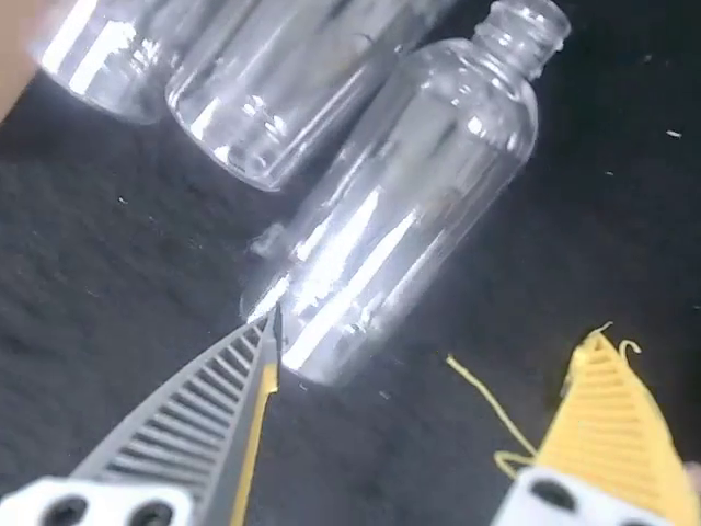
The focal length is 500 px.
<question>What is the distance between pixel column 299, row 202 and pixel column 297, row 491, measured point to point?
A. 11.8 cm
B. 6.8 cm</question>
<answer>A</answer>
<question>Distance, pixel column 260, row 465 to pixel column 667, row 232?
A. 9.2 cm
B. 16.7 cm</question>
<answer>B</answer>
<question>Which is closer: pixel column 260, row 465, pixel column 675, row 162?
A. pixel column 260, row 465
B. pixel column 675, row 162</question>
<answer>B</answer>
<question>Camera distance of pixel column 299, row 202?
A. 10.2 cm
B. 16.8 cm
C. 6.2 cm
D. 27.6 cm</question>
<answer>B</answer>
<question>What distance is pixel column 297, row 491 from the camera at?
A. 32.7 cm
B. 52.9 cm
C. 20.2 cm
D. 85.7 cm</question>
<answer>C</answer>
